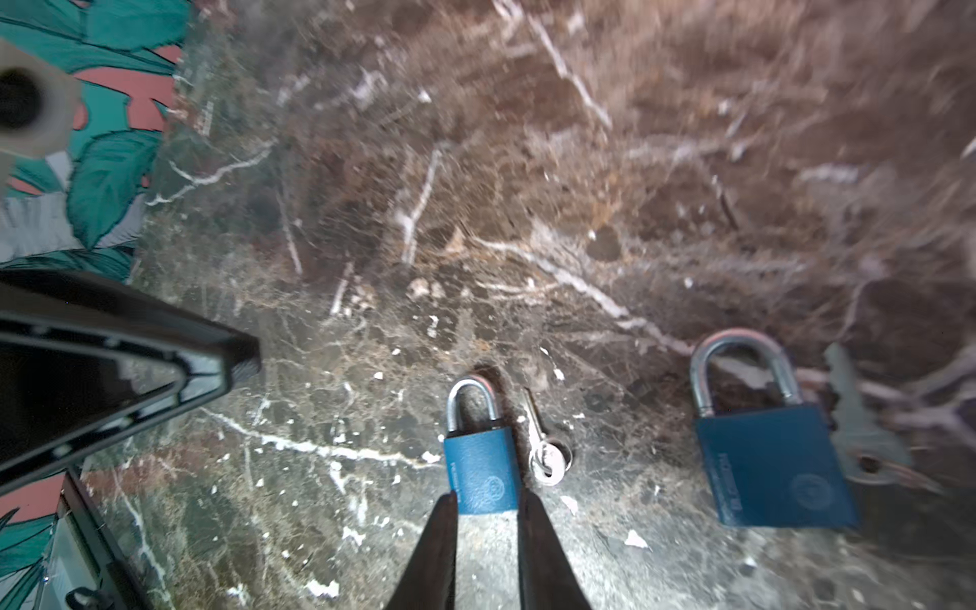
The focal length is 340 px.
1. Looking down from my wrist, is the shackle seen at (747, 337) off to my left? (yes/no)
No.
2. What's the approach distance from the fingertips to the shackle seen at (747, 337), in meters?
0.046 m.
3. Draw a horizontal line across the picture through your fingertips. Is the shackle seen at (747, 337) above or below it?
Above.
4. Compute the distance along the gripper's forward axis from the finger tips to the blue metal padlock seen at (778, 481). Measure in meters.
0.014 m.
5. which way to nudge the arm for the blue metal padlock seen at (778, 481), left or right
Right.
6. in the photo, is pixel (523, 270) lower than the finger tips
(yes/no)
No.
